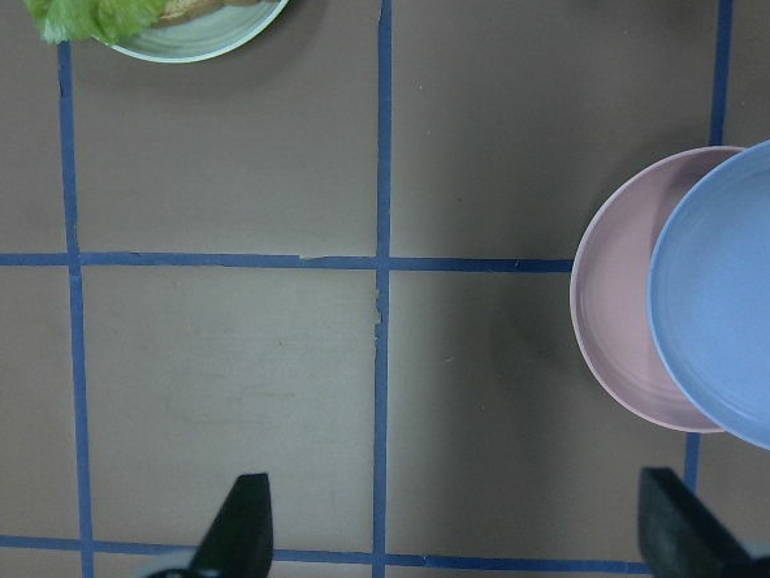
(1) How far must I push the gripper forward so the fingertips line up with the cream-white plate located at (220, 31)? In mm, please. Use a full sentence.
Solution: Projected onto the approach axis, the distance from the fingertips to the cream-white plate located at (220, 31) comes to 301 millimeters.
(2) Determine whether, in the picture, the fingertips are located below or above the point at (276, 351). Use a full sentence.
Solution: The fingertips appear below the point at (276, 351) in the picture.
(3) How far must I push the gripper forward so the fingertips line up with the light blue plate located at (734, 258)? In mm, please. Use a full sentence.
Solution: Projected onto the approach axis, the distance from the fingertips to the light blue plate located at (734, 258) comes to 284 millimeters.
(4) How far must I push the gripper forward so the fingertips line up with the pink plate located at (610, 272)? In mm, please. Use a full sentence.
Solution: Projected onto the approach axis, the distance from the fingertips to the pink plate located at (610, 272) comes to 294 millimeters.
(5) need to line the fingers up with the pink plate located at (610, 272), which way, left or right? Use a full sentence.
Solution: In the photo, the pink plate located at (610, 272) is found to the right of the gripper.
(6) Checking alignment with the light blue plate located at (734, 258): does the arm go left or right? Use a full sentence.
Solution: Aligning the TCP with the light blue plate located at (734, 258) requires a shift to the right.
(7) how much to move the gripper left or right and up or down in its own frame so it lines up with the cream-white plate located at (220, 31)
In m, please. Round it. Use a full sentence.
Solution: To center the cream-white plate located at (220, 31) on the tool axis, the gripper moves 0.15 meters left and 0.20 meters up.
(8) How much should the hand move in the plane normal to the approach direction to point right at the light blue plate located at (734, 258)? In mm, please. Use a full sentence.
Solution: Aligning the claw with the light blue plate located at (734, 258) in gripper coordinates takes 224 millimeters right and 33 millimeters up.
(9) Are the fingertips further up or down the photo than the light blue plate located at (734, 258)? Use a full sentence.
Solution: In the photo, the fingertips appear further down.
